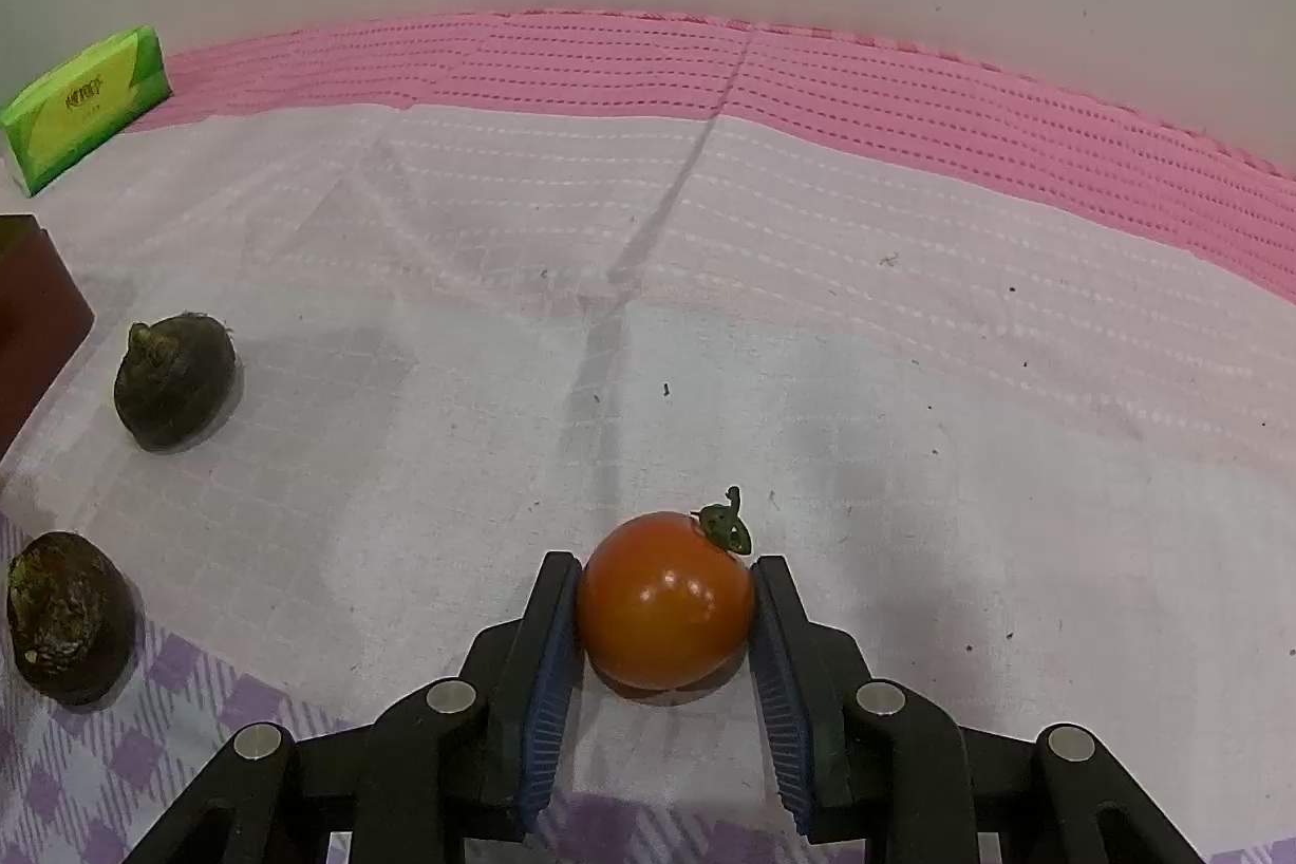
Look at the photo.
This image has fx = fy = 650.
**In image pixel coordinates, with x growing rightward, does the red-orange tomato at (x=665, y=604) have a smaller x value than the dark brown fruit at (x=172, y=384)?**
no

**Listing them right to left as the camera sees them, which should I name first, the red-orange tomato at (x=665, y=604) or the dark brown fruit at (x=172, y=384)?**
the red-orange tomato

